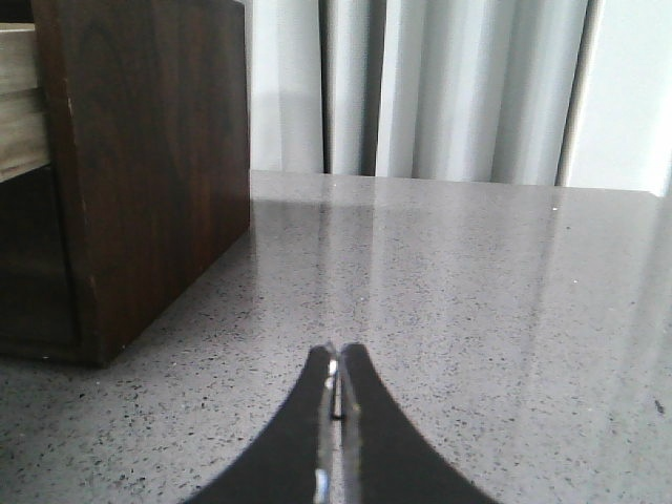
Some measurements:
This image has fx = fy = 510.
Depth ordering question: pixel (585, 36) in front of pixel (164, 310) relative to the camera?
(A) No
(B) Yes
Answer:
A
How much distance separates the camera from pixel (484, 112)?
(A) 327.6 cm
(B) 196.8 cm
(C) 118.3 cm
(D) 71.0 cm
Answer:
D
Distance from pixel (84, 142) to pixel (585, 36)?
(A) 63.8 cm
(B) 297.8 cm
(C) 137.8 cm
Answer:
A
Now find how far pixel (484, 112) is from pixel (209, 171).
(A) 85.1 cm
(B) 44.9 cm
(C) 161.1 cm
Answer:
B
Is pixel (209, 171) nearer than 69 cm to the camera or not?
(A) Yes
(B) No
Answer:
A
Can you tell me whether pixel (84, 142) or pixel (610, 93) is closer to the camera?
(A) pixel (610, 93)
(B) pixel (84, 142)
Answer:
B
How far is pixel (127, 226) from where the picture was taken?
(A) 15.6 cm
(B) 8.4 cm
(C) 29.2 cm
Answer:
C
